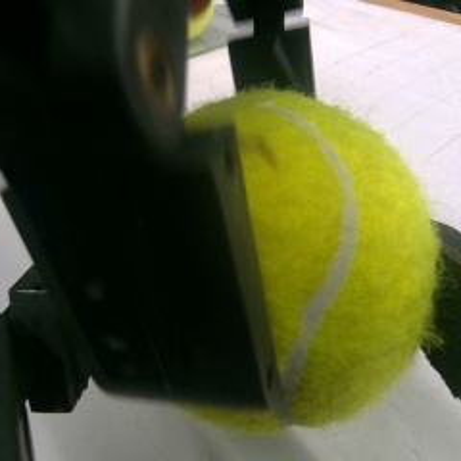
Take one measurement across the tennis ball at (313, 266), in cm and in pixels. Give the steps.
True size ≈ 4.9 cm
Edges: (313, 98), (313, 425)
Size in pixels = 425 - 98 = 327 px
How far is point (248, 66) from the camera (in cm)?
12.7
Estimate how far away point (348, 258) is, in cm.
5.2
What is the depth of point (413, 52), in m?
0.342
